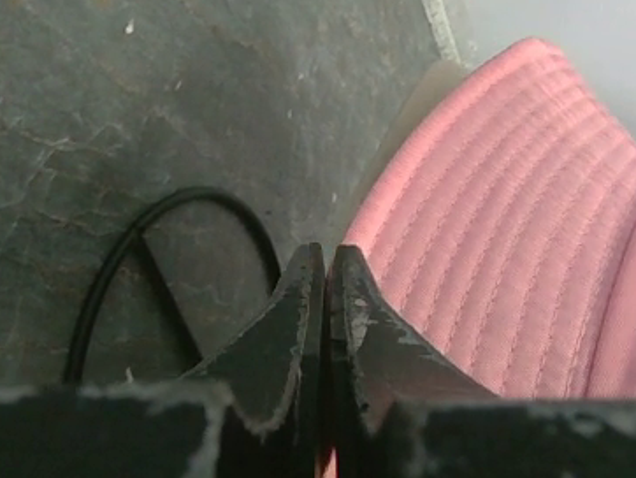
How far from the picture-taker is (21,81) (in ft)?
0.655

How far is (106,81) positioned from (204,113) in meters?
0.058

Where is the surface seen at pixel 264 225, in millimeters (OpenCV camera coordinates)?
(-25, -7, 330)

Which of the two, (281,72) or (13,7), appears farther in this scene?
(281,72)

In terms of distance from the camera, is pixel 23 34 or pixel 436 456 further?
pixel 23 34

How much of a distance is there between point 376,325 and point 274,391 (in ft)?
0.086

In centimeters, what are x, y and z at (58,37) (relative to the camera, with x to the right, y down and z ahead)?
(-8.1, -6.3, 21.0)

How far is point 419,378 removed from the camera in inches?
3.21

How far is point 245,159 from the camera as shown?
313 mm

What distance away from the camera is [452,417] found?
34 millimetres

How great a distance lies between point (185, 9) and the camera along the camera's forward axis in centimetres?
26.6

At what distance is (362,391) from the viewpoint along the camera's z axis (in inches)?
3.04

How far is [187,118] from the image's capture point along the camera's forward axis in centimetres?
27.2

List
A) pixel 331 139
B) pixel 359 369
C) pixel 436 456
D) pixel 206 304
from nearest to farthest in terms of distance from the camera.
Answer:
1. pixel 436 456
2. pixel 359 369
3. pixel 206 304
4. pixel 331 139

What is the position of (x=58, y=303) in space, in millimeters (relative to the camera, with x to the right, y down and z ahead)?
(-81, 20, 220)

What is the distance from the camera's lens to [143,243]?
250 mm

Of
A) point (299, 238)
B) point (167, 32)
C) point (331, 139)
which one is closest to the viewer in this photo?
point (167, 32)

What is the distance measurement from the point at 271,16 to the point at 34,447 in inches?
12.46

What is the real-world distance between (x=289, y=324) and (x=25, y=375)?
0.461 ft

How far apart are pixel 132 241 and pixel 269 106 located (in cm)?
11.5

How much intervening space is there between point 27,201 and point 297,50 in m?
0.189

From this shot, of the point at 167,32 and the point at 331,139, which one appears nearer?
the point at 167,32

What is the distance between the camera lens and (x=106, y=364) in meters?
0.241
